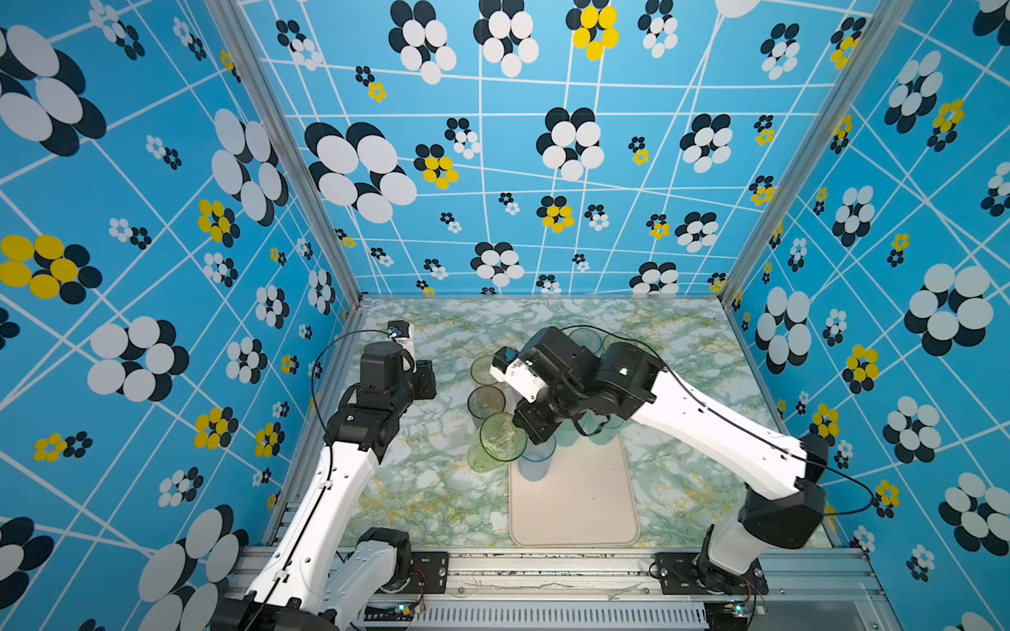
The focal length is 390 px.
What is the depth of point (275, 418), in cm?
88.4
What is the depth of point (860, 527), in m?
0.780
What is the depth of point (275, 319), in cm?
87.8
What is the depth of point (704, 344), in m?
1.102
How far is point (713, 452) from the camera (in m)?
0.449
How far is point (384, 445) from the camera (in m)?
0.539
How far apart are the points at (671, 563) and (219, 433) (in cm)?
89.5
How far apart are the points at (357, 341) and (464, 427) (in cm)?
43.7
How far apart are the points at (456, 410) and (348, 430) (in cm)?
47.1
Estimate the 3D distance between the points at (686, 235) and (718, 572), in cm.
82.6
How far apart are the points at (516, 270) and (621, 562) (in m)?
0.811
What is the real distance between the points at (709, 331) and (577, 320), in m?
0.389
